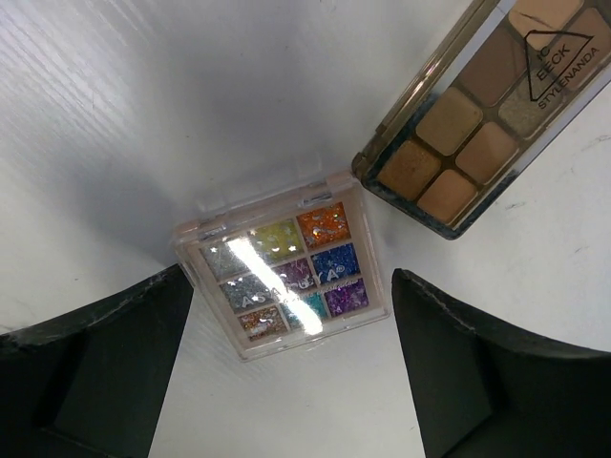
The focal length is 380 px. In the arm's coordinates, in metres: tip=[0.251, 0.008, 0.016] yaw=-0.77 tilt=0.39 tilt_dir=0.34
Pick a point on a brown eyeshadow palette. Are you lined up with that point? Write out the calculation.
Brown eyeshadow palette: at (520, 66)
Where the gripper would land: (289, 272)
Gap right in the image ≈ 0.076 m
Gap up in the image ≈ 0.075 m
Image right, in the arm's axes = (cos(yaw), sin(yaw)) = (cos(-0.77), sin(-0.77)) = (0.718, -0.696)
Image up, in the arm's axes = (-sin(yaw), cos(yaw)) = (0.696, 0.718)
Move = gap right · image right + gap up · image up = 0.076 · (0.718, -0.696) + 0.075 · (0.696, 0.718) = (0.107, 0.001) m
Target = tip + move = (0.251, 0.008) + (0.107, 0.001) = (0.358, 0.009) m
Length of the move = √(0.107² + 0.001²) = 0.107 m
Lined up (within 0.02 m)? 0.107 ≥ 0.02, so no
